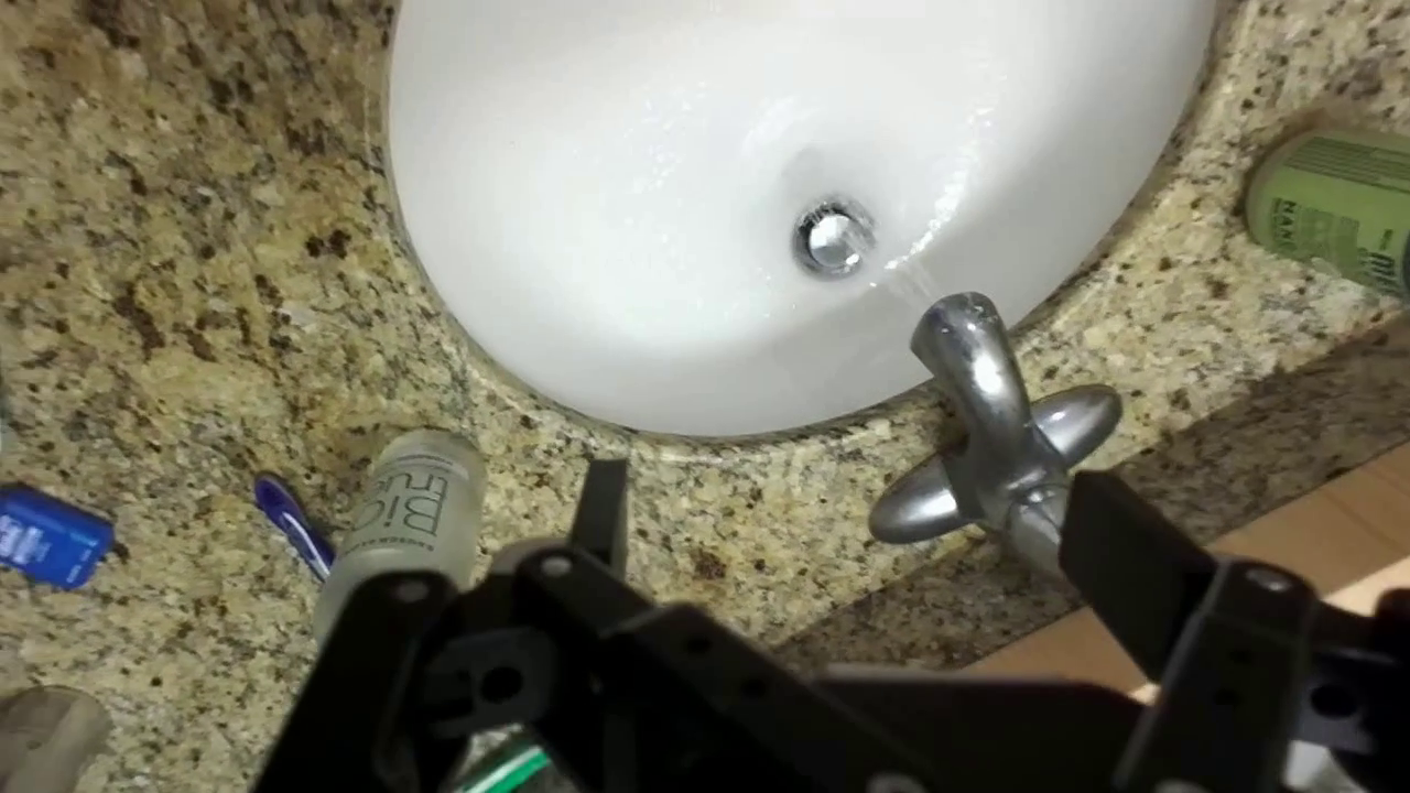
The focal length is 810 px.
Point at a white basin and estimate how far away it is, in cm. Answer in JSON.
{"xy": [551, 220], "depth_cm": 41.4}
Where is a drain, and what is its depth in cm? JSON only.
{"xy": [834, 240], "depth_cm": 44.6}
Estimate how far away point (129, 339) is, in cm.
38.3
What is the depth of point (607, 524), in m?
0.129
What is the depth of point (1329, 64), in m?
0.402
